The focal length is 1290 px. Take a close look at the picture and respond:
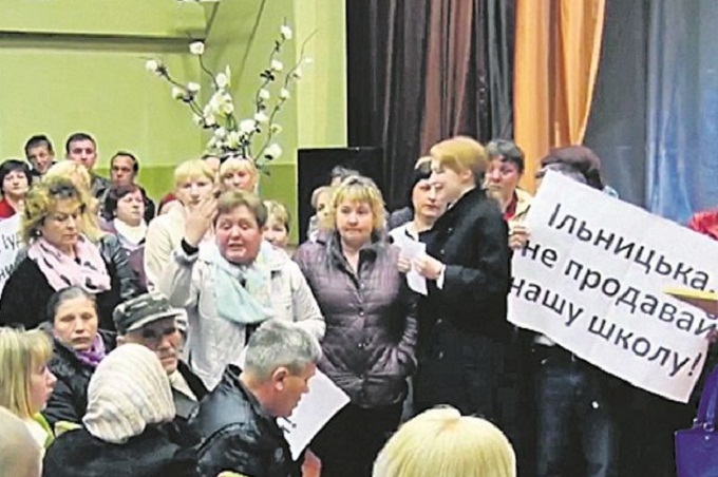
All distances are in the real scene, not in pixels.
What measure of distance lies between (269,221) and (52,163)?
8.09ft

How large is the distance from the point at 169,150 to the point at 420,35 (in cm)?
217

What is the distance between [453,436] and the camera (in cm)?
225

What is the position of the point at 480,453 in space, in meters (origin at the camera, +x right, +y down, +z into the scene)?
(0.21, 0.37, 2.23)

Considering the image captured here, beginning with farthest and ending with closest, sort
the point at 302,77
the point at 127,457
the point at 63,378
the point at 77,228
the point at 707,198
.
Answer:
the point at 302,77 > the point at 707,198 > the point at 77,228 > the point at 63,378 > the point at 127,457

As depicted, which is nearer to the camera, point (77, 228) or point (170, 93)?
point (77, 228)

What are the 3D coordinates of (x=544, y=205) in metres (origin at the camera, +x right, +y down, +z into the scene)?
(0.69, -0.12, 4.77)

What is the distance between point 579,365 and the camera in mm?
4906

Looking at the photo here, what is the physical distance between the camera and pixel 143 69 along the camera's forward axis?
350 inches

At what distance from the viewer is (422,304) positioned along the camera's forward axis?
4914 mm

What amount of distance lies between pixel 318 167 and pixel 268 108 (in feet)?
3.26

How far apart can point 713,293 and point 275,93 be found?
4.40 metres

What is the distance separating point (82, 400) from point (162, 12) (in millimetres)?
5413

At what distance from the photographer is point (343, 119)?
8305mm

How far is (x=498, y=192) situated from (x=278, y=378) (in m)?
2.18

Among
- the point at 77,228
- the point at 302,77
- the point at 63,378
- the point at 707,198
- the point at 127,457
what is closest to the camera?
the point at 127,457

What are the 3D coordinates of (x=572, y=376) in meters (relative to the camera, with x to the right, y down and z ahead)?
(0.82, 0.53, 4.91)

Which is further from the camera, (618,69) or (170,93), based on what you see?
(170,93)

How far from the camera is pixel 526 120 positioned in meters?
7.06

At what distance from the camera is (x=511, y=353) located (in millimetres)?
4977

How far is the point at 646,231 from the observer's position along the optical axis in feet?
15.5

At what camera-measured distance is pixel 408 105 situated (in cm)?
790

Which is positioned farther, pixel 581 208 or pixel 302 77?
pixel 302 77
